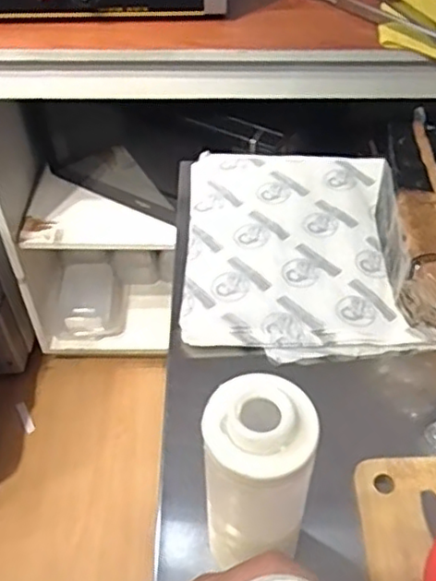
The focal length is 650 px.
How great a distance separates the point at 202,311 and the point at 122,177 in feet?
2.634

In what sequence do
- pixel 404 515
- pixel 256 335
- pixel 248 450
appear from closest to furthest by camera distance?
1. pixel 248 450
2. pixel 404 515
3. pixel 256 335

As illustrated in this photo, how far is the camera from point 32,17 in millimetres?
992

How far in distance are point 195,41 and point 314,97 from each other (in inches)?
8.68

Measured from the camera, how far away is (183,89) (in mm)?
1047

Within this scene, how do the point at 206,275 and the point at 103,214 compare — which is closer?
the point at 206,275

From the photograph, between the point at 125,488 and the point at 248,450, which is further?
the point at 125,488

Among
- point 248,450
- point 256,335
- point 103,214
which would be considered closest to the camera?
point 248,450

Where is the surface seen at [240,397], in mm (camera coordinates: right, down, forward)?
(14, 65, 403)

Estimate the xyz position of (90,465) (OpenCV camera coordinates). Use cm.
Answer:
(-29.0, 39.6, 150.1)

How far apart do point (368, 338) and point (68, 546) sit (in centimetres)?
100.9

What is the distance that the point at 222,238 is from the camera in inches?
30.88

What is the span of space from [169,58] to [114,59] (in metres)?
0.085

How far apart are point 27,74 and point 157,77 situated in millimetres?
202

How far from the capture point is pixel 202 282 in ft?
2.419

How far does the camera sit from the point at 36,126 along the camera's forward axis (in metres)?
1.225

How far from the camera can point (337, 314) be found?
70.0 centimetres

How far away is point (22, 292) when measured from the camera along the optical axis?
4.736ft

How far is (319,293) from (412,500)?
241 millimetres

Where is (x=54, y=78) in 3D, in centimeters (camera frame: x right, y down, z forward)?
(-25.8, -33.5, 101.3)

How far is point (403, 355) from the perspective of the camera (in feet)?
2.265

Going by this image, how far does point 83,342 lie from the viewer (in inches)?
63.73

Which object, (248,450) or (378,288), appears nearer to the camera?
(248,450)
